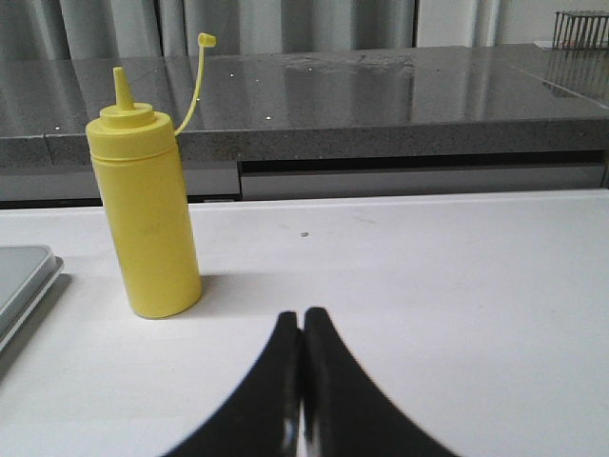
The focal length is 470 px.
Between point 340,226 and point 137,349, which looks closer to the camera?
point 137,349

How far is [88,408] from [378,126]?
1.344ft

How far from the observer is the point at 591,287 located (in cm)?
41.9

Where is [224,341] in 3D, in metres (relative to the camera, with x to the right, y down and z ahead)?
(-0.062, 0.099, 0.375)

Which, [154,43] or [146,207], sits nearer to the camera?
[146,207]

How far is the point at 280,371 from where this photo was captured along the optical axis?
84 millimetres

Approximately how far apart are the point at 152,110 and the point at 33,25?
39.08 inches

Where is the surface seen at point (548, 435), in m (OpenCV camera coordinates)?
(0.151, 0.134, 0.290)

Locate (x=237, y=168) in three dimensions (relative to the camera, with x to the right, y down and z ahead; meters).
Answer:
(-0.082, -0.063, 0.597)

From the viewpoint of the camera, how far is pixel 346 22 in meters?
1.076

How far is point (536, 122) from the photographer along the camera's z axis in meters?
0.549

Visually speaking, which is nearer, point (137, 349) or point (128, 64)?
point (137, 349)

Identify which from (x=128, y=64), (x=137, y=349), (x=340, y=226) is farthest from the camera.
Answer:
(x=128, y=64)

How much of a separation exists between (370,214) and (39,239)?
384 mm

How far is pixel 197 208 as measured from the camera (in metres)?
0.591

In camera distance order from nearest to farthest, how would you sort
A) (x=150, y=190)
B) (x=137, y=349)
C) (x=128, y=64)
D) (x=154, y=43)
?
1. (x=150, y=190)
2. (x=137, y=349)
3. (x=128, y=64)
4. (x=154, y=43)

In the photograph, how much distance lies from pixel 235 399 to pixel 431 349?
12.25 inches

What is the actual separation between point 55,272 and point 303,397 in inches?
16.03

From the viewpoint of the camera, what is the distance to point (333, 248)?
496 millimetres

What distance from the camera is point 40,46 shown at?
1.125 metres

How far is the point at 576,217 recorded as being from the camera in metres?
0.535

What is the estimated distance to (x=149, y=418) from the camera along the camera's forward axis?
1.026ft
